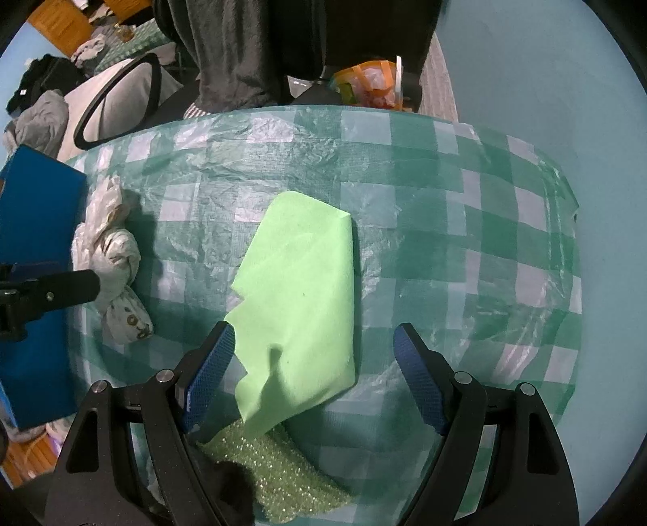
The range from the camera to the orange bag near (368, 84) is 54.7 cm.
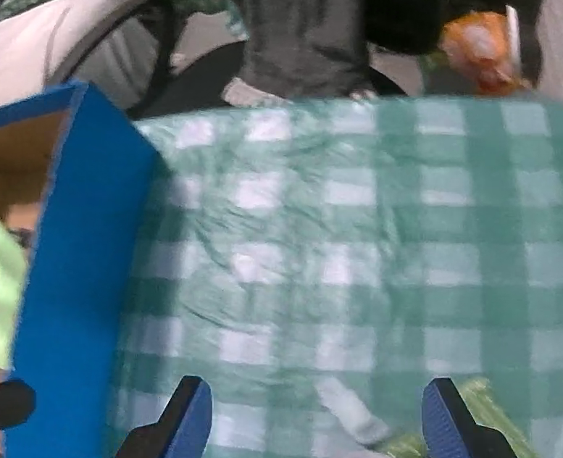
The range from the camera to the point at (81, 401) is 27.9 cm.
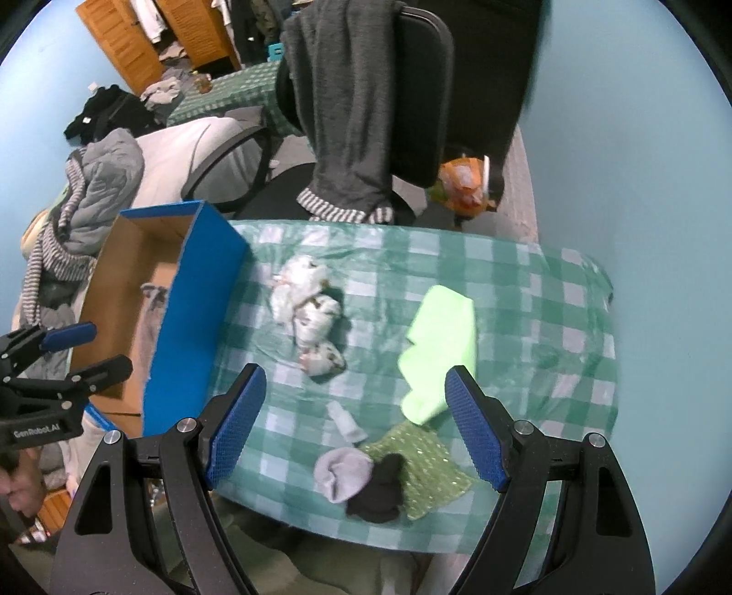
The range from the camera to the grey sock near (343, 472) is 22.7 cm.
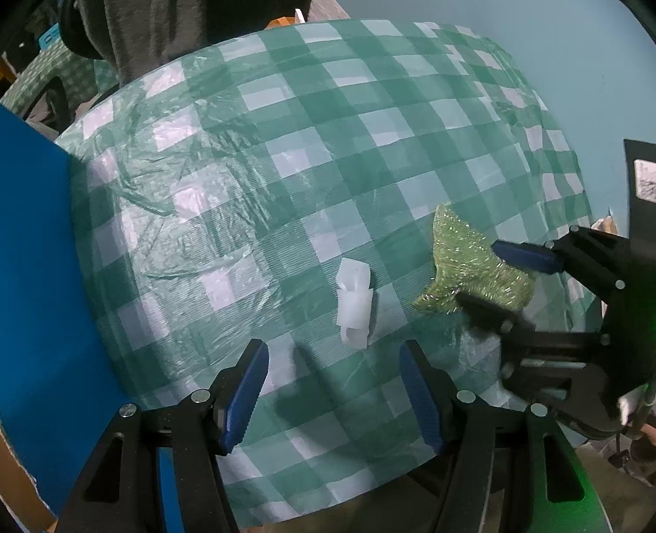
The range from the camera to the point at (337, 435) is 14.6 cm.
